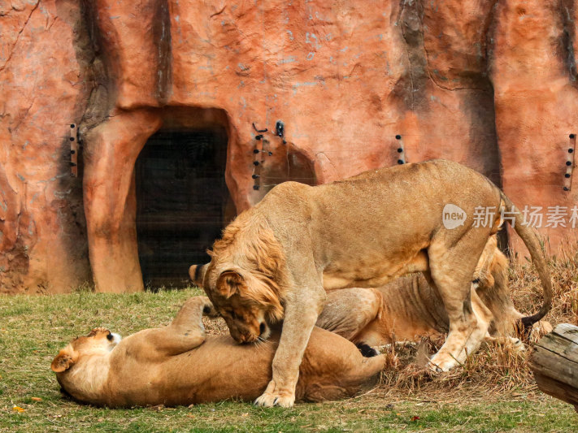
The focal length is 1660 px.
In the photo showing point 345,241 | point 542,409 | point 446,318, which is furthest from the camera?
point 446,318

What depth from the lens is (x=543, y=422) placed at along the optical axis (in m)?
9.23

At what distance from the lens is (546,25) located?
22.5 m

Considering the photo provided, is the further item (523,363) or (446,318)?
(446,318)

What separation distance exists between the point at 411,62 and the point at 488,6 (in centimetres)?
149

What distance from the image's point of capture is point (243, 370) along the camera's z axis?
1085cm

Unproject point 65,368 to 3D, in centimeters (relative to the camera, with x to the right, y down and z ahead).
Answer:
(-146, 99, 1081)

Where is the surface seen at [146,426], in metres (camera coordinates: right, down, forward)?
(-0.81, 1.20, 9.41)

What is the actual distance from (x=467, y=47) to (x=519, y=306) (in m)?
7.53

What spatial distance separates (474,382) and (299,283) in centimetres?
147

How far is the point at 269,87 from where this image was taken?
2341 cm

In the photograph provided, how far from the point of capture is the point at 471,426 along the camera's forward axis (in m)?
9.11

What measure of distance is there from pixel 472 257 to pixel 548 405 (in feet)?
7.88

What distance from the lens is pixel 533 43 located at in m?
22.6

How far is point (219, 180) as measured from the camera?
2691cm

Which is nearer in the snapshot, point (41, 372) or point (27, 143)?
point (41, 372)

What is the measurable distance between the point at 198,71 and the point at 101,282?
332 cm

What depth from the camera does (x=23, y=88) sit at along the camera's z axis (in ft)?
77.5

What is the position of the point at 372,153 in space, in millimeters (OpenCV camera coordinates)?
(1188, -888, 23510)

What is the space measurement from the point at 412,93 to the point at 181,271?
486 cm

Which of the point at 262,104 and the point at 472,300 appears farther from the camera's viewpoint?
the point at 262,104

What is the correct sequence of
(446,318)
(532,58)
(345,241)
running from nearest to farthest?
(345,241), (446,318), (532,58)

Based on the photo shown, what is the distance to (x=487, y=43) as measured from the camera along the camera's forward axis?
23252 mm
